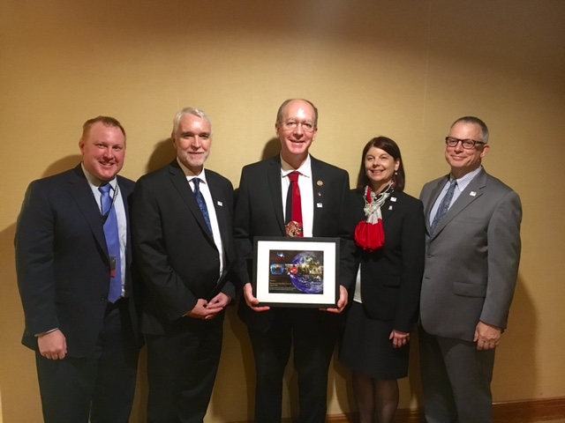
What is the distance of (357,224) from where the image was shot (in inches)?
88.5

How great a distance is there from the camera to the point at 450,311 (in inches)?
84.8

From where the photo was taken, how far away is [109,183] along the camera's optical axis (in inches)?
79.0

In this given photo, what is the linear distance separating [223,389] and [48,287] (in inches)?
51.3

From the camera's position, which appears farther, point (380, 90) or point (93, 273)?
point (380, 90)

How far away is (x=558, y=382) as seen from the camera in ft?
9.73

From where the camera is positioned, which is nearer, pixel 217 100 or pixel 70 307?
pixel 70 307

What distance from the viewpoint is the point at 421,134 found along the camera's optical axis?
2641mm

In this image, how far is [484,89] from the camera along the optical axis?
105 inches

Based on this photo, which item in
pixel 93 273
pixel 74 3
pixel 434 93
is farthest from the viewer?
pixel 434 93

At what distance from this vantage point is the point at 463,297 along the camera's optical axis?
2.14m

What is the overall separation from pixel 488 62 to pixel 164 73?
1978mm

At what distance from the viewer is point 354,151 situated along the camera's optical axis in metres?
2.59

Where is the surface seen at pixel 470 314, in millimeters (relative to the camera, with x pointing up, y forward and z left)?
(-521, 2141, -955)

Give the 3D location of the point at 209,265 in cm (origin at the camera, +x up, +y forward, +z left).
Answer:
(-26, 206, 35)

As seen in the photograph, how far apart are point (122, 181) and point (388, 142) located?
1.40m

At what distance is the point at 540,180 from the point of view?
9.14ft

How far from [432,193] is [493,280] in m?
0.58

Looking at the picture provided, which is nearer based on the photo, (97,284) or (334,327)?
(97,284)

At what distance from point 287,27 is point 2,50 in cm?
151

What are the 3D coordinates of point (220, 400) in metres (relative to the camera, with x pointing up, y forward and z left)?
(-1.19, 2.65, 0.39)

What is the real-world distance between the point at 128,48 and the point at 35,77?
0.50 metres

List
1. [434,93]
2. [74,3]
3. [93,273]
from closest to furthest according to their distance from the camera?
[93,273] → [74,3] → [434,93]
